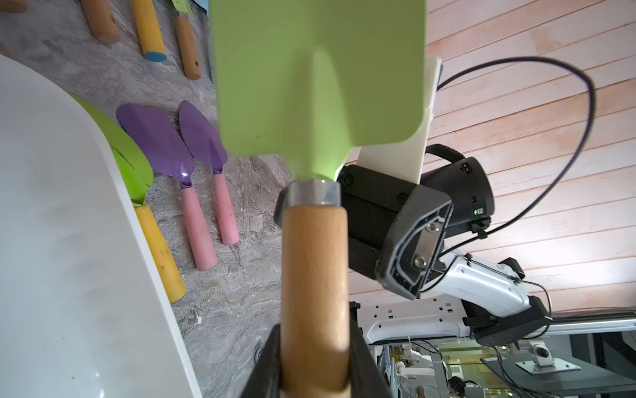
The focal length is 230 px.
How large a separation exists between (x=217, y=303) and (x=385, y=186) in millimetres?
285

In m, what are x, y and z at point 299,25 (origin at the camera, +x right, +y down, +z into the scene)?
(-0.005, -0.049, 0.070)

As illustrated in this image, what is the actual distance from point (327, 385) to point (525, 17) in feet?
2.828

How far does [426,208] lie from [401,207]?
0.048ft

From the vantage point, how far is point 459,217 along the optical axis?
0.219 meters

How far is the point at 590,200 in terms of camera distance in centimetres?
60.0

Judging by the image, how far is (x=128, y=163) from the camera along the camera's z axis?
0.225m

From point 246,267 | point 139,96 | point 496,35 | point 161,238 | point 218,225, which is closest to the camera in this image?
point 161,238

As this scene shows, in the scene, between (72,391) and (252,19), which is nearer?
(252,19)

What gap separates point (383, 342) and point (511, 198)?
1.693 ft

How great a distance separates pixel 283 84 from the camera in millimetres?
73

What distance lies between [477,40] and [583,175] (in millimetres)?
424

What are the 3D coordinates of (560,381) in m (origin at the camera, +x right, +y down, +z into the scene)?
(0.573, 0.403, 0.546)

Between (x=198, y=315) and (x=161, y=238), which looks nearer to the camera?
(x=161, y=238)

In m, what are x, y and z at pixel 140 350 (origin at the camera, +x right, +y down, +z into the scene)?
(-0.144, 0.115, 0.187)

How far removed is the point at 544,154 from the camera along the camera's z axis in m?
0.613

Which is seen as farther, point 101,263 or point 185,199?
point 185,199

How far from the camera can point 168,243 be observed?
271 millimetres

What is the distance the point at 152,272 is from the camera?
0.577ft

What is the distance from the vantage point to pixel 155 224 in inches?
9.14

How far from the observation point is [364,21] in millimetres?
71

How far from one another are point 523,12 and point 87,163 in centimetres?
88.5

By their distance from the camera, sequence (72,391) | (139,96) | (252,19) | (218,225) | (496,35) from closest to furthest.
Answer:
(252,19) → (72,391) → (139,96) → (218,225) → (496,35)
